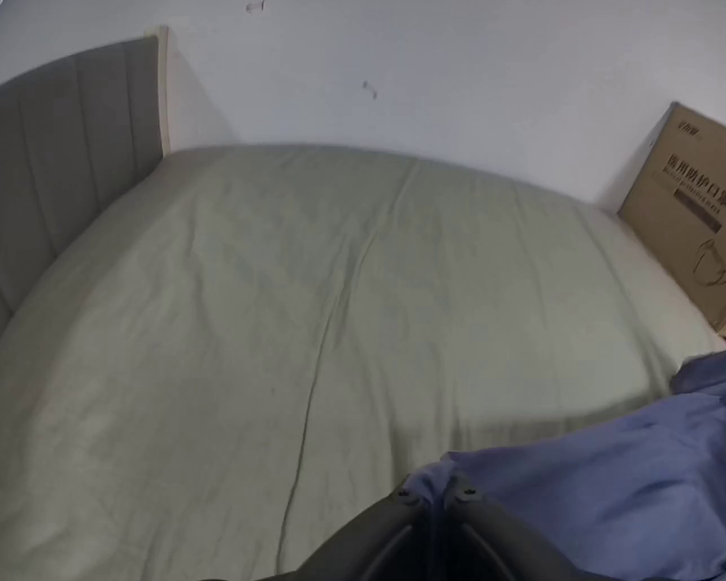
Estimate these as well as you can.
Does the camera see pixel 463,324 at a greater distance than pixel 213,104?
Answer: No.
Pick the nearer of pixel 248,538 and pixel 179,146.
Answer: Pixel 248,538.
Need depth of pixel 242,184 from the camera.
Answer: Approx. 629 mm.
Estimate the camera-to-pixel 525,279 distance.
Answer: Approx. 467 mm.
